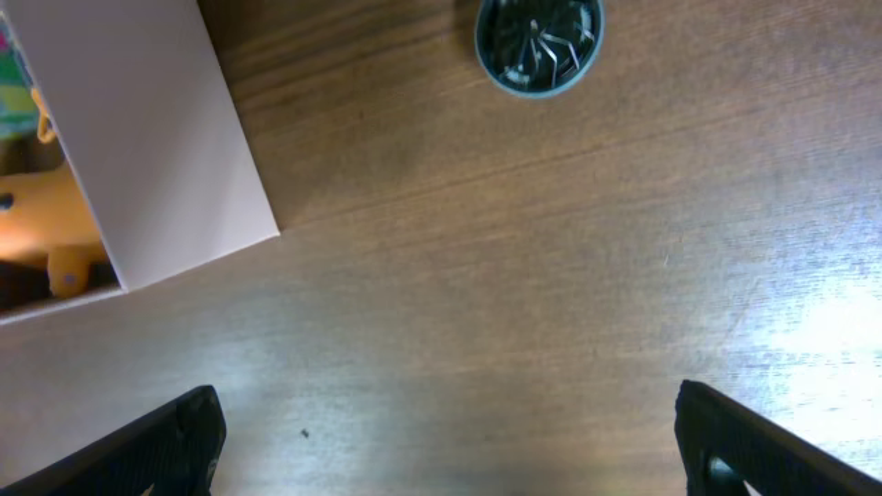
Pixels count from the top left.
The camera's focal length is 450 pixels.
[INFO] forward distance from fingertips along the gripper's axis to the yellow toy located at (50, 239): 14.7 cm
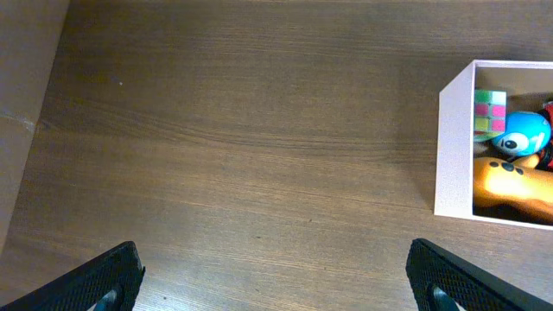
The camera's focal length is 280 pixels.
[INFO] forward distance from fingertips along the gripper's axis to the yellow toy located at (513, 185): 21.1 cm
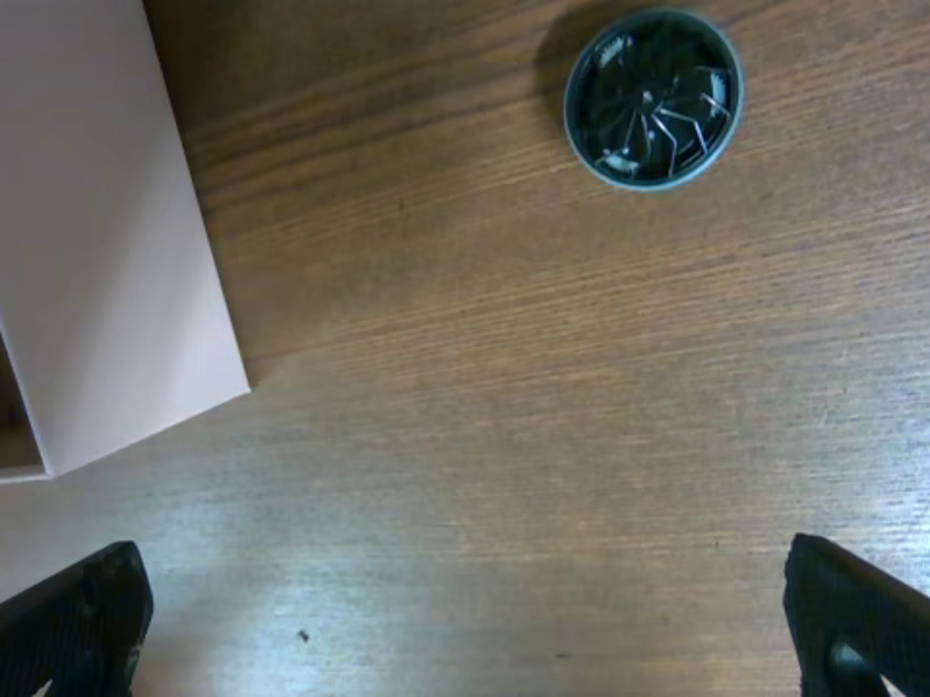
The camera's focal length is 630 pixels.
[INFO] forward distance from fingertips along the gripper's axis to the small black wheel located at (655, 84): 13.0 cm
